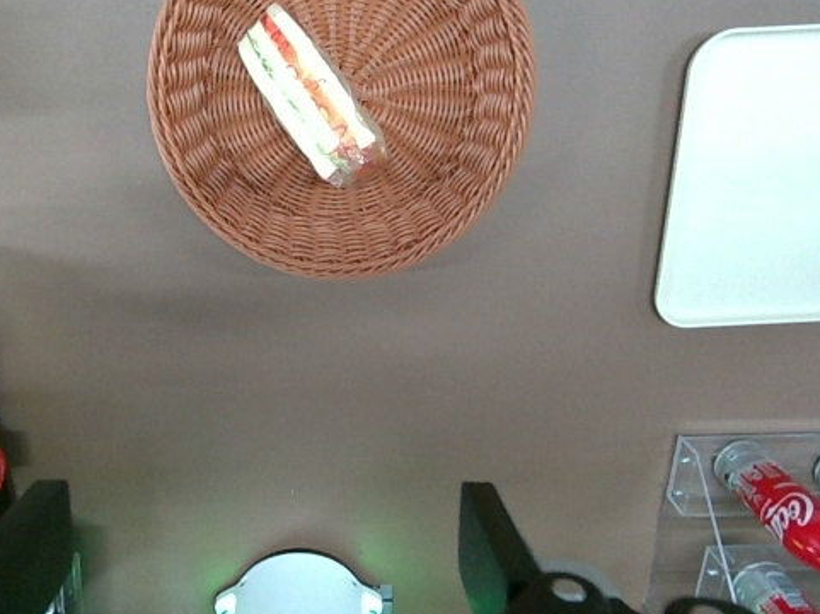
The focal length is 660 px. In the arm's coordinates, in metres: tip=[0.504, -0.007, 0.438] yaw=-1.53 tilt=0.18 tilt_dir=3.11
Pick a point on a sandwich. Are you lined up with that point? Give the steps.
Sandwich: at (311, 96)
Going straight down, the gripper lands at: (308, 173)
Error right in the image ≈ 0.005 m
Error up in the image ≈ 0.069 m
Image right, in the arm's axes = (cos(yaw), sin(yaw)) = (cos(-1.53), sin(-1.53)) = (0.041, -0.999)
Image up, in the arm's axes = (-sin(yaw), cos(yaw)) = (0.999, 0.041)
Move = error right × image right + error up × image up = 0.005 × (0.041, -0.999) + 0.069 × (0.999, 0.041) = (0.069, -0.002) m
New position = tip + move = (0.504, -0.007) + (0.069, -0.002) = (0.573, -0.009) m
Length of the move = √(0.069² + (-0.002)²) = 0.069 m
Lined up (within 0.02 m)? 0.069 ≥ 0.02, so no
